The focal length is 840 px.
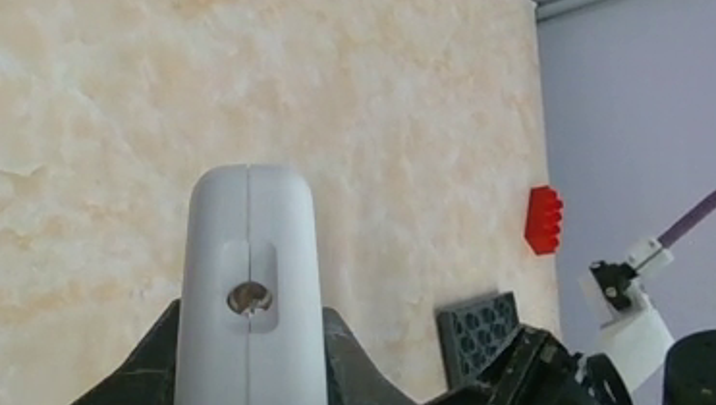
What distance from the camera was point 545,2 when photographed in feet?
3.412

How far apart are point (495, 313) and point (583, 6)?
46.4cm

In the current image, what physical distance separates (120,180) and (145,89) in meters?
0.058

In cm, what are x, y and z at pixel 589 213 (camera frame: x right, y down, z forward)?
(25.2, 1.2, 96.2)

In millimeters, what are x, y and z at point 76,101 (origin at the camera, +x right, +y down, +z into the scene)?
(-141, -51, 404)

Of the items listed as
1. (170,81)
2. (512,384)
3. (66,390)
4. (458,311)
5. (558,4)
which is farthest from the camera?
(558,4)

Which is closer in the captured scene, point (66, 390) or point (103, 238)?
point (66, 390)

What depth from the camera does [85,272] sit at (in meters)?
0.390

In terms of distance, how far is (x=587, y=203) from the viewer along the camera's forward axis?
38.08 inches

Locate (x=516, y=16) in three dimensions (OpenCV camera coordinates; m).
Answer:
(0.169, -0.203, 0.942)

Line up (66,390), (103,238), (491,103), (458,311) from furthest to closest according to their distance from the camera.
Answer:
(491,103)
(458,311)
(103,238)
(66,390)

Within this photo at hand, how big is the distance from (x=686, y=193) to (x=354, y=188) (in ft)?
1.502

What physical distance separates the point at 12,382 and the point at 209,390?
0.977ft

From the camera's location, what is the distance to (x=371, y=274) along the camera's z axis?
603 mm

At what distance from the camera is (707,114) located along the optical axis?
921 millimetres

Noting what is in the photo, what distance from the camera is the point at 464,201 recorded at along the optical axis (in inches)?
29.58

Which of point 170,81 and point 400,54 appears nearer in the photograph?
point 170,81

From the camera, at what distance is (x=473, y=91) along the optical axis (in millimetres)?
810

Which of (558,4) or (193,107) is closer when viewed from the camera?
(193,107)

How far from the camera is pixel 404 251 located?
648 millimetres

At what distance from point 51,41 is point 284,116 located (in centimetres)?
18.5

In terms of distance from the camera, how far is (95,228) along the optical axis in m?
0.399

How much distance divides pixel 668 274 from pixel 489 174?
23.8 cm
